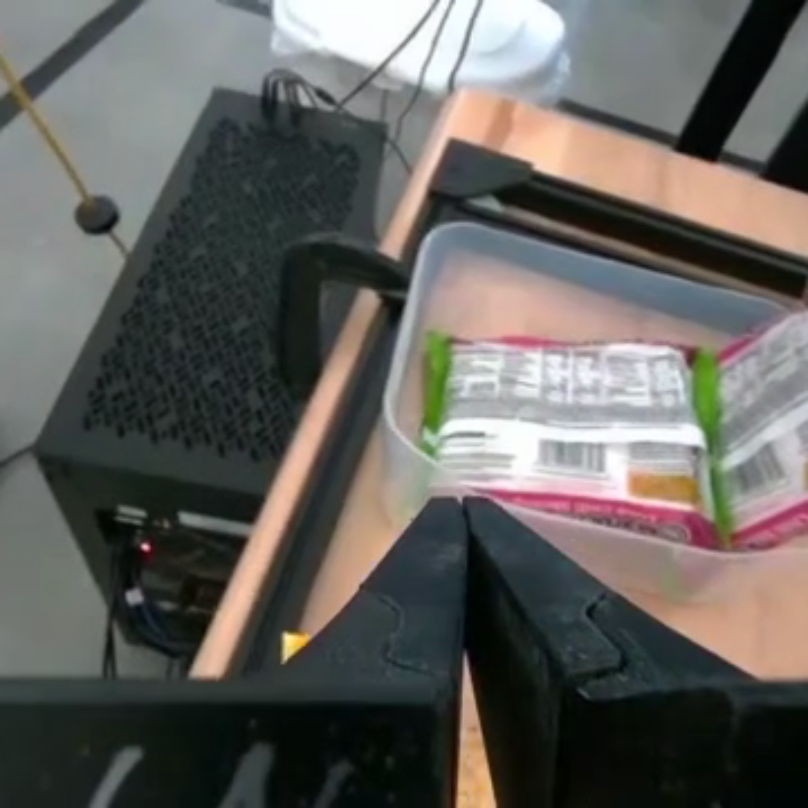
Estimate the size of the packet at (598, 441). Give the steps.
Actual size ≈ 12.8 cm
Opposite edges: (425, 433), (705, 446)
Size in the image = sqrt((705 - 425)^2 + (446 - 433)^2) = 280 px
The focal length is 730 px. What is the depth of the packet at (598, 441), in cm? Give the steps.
Distance = focal length * actual size / size in the image = 730 * 12.8 / 280 = 33.4 cm
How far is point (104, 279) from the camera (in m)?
1.479
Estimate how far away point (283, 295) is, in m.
0.425
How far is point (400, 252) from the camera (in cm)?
42.6
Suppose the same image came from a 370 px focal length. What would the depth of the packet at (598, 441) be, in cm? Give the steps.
Distance = focal length * actual size / size in the image = 370 * 12.8 / 280 = 16.9 cm
